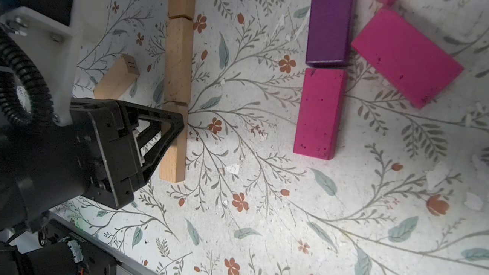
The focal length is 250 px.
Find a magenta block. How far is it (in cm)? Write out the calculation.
Position in the image: (404, 55)
Edges: (369, 22), (442, 89)
Apparent size = √((442 − 369)² + (89 − 22)²) = 99 px
True size ≈ 5.9 cm
Distance from the camera = focal length × true size ÷ apparent size = 250 × 5.9 ÷ 99 = 14.9 cm
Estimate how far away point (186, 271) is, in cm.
28.9
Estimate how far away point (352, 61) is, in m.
0.185
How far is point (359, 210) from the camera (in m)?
0.190
